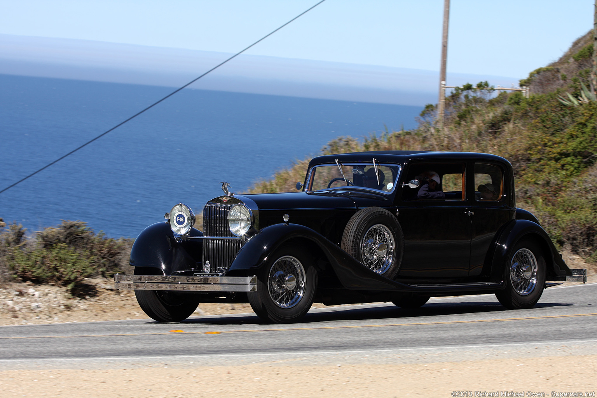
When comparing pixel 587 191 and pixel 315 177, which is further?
pixel 587 191

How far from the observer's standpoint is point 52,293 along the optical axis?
2062 cm

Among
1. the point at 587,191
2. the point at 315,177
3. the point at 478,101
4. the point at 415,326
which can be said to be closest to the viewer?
the point at 415,326

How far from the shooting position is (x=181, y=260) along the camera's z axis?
1575 cm

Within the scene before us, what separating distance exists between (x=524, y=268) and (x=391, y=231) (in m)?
3.16

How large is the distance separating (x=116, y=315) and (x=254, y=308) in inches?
264

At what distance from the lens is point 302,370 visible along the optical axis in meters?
10.3

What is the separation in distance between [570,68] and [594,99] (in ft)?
65.5

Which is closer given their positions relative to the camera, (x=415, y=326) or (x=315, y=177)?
(x=415, y=326)

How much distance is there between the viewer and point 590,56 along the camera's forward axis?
199ft

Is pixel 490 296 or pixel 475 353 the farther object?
pixel 490 296

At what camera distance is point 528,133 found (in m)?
40.6

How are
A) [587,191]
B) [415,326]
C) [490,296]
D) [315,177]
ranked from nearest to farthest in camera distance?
[415,326], [315,177], [490,296], [587,191]

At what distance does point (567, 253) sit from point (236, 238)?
52.8ft

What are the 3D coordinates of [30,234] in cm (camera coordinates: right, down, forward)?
(-485, 64, 2486)

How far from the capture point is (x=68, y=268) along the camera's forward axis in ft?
68.7

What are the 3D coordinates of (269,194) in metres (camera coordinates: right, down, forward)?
(-0.33, -0.05, 16.06)

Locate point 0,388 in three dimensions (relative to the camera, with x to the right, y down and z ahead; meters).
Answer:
(-2.03, 1.29, 9.34)

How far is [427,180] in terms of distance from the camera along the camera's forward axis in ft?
57.7

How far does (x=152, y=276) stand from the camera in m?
14.5

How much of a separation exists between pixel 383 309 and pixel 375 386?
1052cm

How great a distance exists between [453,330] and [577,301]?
22.0 feet

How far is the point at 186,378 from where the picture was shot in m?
9.84
